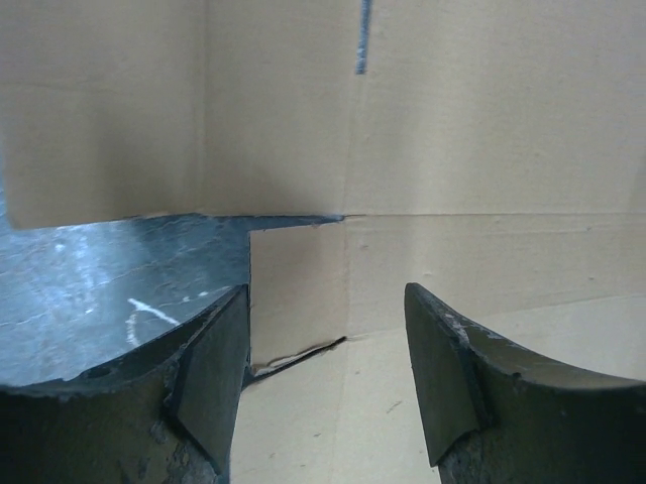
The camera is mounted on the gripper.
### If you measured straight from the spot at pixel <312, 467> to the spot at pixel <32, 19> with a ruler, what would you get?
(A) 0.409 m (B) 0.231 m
B

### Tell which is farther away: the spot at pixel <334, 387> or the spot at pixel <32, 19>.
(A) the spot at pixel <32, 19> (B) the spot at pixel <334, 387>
B

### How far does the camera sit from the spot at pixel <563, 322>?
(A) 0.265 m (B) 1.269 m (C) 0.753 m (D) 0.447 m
A

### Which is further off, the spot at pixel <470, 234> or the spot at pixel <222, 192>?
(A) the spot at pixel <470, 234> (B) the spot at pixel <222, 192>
A

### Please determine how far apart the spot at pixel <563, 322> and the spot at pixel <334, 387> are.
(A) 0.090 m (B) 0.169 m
B

